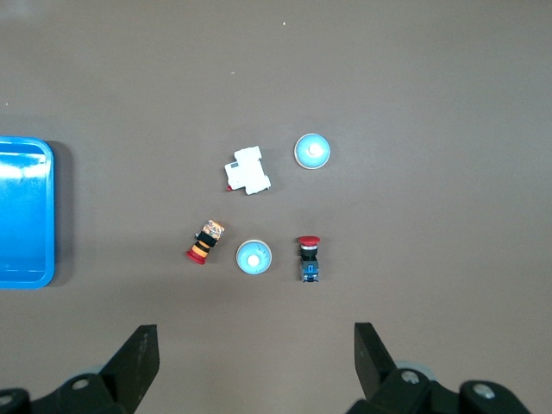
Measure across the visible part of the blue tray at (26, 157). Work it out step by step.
Actual span ≈ 26.0 cm
Opposite edges: (27, 138), (27, 288)
Span in pixels = 288 - 138 = 150 px
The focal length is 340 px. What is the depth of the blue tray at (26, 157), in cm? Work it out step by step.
Distance = focal length · actual span / span in pixels = 340 · 26.0 / 150 = 58.9 cm
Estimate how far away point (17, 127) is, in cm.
59.0
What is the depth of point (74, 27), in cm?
58.4
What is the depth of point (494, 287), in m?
0.638
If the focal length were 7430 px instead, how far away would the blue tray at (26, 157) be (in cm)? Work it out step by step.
Distance = focal length · actual span / span in pixels = 7430 · 26.0 / 150 = 1287.9 cm
